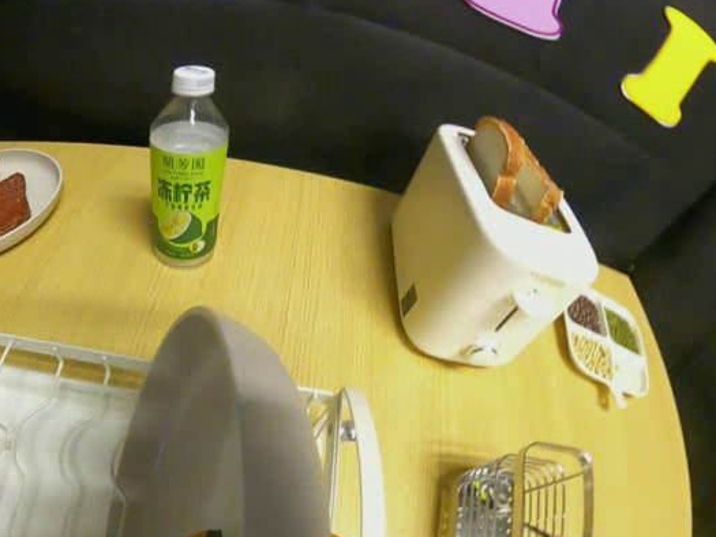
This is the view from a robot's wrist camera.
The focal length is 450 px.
**What distance separates the wooden table at 311,263 from the camera? Reply in plain English.**
About 18.2 inches.

**What distance separates the white toaster at 486,250 from the camera? Reply in plain English.**
About 12.8 inches.

**What distance separates the spot at pixel 418,134 from the camera? Reply in plain English.**
About 25.2 inches.

